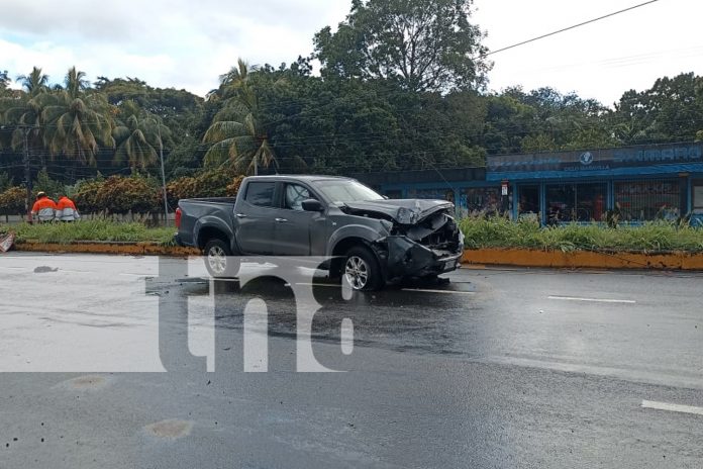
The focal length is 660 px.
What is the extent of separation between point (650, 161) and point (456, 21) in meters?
24.8

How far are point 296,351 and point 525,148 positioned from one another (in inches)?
2054

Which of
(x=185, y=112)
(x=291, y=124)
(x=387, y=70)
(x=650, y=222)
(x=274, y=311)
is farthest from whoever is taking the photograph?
(x=185, y=112)

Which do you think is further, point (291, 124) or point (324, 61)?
point (324, 61)

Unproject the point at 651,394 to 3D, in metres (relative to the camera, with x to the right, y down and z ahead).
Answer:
(2.29, 1.22, 5.04)

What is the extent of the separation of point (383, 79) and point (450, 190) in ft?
58.1

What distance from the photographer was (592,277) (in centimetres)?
1167

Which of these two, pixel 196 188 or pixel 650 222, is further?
pixel 196 188

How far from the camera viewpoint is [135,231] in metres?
21.2

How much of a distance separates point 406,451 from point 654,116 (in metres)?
58.8

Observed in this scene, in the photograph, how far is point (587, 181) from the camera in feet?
95.0

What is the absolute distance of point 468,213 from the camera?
52.5 feet

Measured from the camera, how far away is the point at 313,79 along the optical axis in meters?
44.8

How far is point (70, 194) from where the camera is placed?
5203 cm

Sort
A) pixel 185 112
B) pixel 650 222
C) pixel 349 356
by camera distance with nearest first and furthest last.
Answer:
pixel 349 356 → pixel 650 222 → pixel 185 112

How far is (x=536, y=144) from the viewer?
181ft

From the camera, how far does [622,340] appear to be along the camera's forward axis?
675cm

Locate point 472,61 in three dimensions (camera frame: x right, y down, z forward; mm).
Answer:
(8767, -12582, 48125)

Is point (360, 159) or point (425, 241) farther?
point (360, 159)

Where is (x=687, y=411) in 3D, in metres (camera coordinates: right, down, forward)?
(2.37, 1.25, 4.67)

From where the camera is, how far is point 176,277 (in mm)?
12883

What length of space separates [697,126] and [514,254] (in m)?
41.2

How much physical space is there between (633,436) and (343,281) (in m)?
6.59
